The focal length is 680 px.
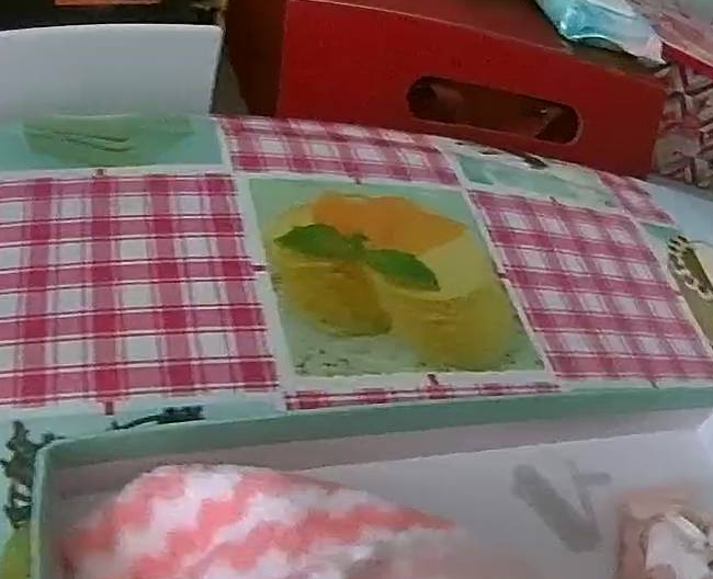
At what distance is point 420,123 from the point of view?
17.85 inches

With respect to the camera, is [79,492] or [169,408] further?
[169,408]

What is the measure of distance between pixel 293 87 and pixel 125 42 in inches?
4.40

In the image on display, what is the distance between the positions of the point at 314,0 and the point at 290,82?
0.186 feet

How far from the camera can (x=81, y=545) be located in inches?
6.31

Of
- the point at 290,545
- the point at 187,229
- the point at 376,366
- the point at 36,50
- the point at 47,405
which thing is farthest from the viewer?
the point at 36,50

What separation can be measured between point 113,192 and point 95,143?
3.9 cm

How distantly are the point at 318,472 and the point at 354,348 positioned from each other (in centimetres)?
5.9

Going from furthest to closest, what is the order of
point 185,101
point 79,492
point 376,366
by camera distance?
point 185,101
point 376,366
point 79,492

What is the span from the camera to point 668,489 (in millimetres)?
254

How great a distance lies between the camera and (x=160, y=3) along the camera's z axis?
343 millimetres

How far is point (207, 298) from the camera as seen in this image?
0.253 m

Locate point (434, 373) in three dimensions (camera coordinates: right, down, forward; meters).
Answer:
(0.030, 0.032, 0.259)

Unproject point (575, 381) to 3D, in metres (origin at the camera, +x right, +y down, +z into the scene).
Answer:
(0.095, 0.035, 0.280)

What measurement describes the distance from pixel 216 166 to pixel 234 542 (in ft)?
0.661

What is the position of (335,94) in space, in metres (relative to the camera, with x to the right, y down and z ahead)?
(-0.011, -0.127, 0.423)

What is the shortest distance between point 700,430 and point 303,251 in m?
0.197

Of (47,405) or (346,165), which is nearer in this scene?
(47,405)

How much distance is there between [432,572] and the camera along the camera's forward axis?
13.3cm

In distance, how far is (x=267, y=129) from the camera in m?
0.339

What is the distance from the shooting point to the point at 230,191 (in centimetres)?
29.8

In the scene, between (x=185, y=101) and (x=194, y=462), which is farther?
(x=185, y=101)

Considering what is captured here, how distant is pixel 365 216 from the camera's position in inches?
12.22
